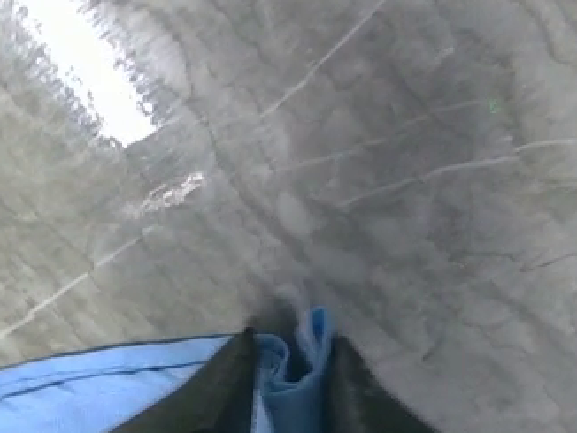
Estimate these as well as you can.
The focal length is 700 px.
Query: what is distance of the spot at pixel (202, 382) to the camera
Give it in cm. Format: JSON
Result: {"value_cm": 11.8}
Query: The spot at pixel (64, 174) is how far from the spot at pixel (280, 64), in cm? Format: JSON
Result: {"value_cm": 4.9}
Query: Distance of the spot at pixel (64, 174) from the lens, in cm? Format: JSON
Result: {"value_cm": 14.1}
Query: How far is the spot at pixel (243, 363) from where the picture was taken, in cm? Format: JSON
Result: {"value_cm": 13.3}
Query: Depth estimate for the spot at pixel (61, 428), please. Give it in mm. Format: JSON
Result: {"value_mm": 161}
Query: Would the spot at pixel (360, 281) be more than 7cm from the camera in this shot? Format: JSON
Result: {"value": true}
